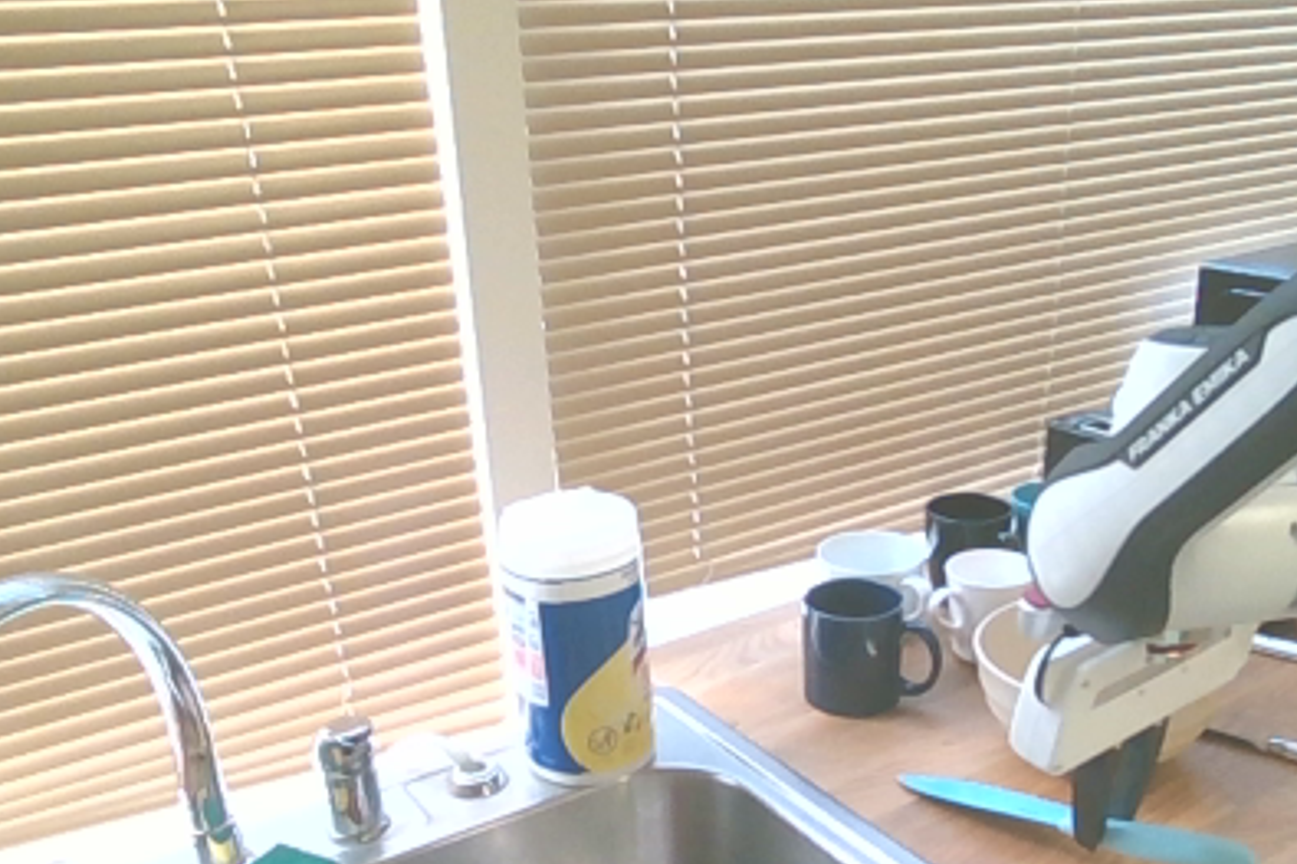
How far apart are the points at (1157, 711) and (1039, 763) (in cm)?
10.3
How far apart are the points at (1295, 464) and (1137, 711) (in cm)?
29.7
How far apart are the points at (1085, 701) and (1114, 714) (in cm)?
3.9
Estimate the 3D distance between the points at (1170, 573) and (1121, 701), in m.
0.196
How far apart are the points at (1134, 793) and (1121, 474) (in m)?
0.331
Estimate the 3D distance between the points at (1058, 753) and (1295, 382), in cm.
31.0
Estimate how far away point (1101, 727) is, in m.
0.780
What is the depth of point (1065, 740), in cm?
76.1
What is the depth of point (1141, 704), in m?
0.798
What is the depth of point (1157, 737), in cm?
84.3
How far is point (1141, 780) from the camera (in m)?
0.853
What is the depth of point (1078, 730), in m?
0.766
